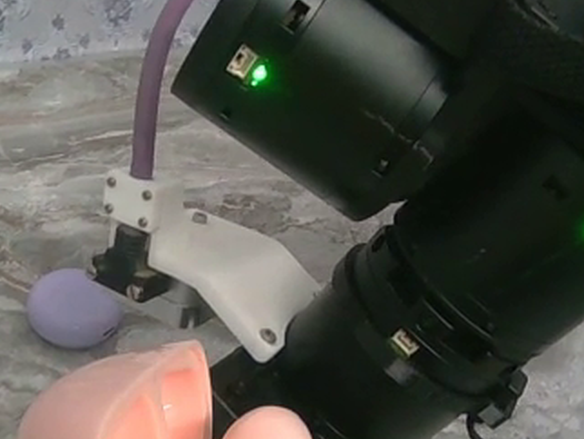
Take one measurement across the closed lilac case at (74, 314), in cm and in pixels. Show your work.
Real span: about 4.9 cm
Edge pixels: (39, 279), (102, 342)
Span in pixels = sqrt((102 - 39)^2 + (342 - 279)^2) = 89 px
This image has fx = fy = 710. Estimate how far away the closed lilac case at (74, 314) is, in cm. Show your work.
Distance from the camera = focal length * real span / span in pixels = 710 * 4.9 / 89 = 39.1 cm
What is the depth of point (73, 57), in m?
0.633
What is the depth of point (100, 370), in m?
0.083
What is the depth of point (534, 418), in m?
0.406
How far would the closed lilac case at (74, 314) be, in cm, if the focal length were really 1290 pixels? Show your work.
Distance from the camera = focal length * real span / span in pixels = 1290 * 4.9 / 89 = 71.0 cm
